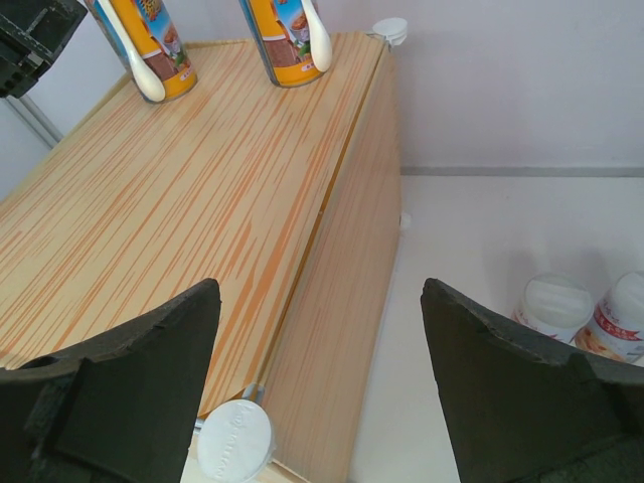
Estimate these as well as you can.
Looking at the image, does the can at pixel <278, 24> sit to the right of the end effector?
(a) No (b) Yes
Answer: a
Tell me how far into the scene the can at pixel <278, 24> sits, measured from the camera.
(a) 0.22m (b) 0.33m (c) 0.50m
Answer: b
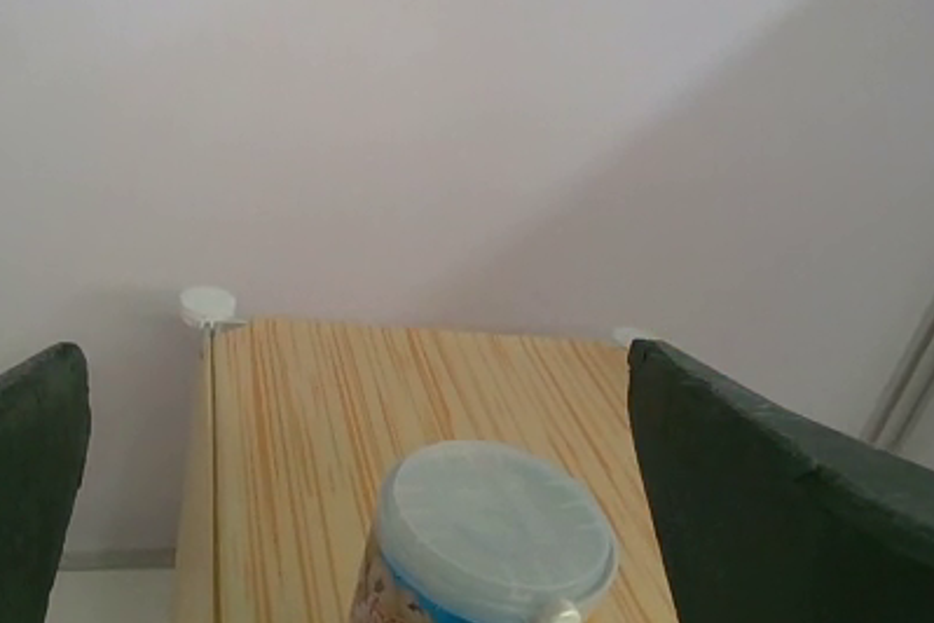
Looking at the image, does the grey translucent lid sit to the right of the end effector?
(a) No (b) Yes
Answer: b
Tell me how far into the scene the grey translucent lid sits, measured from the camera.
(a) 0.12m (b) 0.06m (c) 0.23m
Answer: c
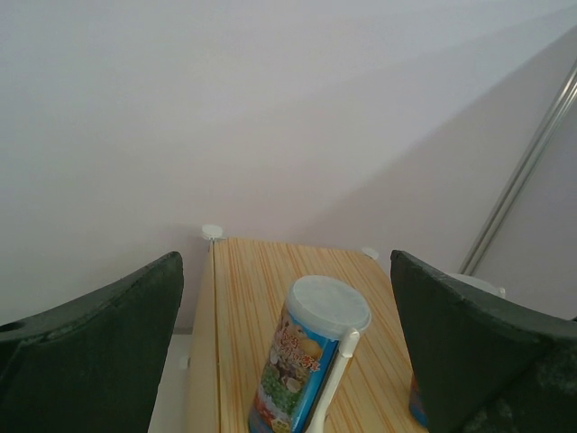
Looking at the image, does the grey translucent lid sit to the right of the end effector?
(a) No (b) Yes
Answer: b
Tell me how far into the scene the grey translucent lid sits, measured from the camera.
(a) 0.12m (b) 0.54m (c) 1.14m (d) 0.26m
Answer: d
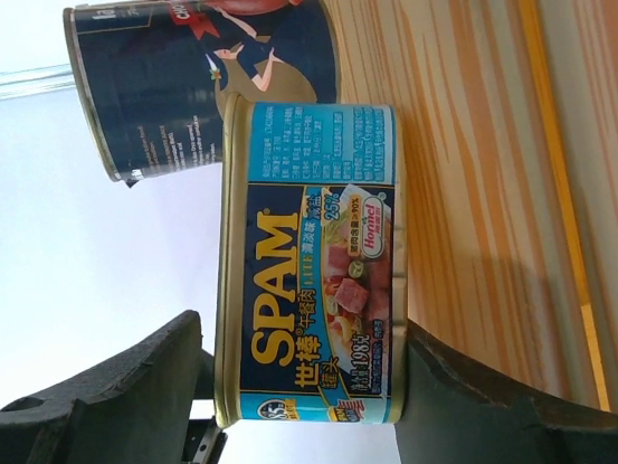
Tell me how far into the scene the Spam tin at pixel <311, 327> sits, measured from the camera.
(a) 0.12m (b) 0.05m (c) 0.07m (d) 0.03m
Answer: a
